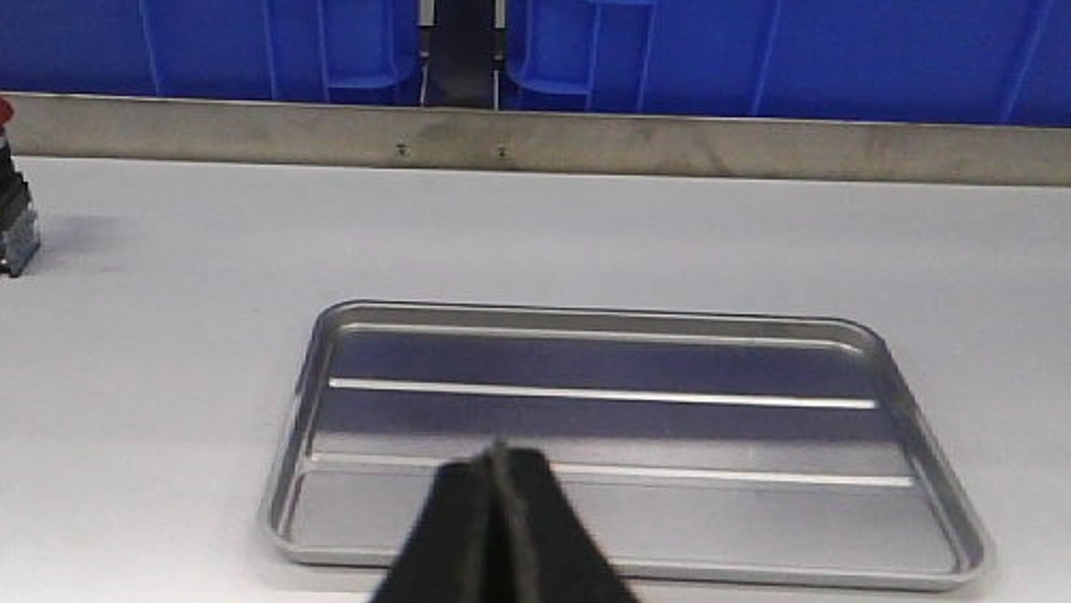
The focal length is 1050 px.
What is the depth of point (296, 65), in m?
0.58
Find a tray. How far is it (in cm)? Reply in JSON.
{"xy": [725, 447], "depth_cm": 39.1}
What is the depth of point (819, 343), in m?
0.45
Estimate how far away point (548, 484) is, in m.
0.10
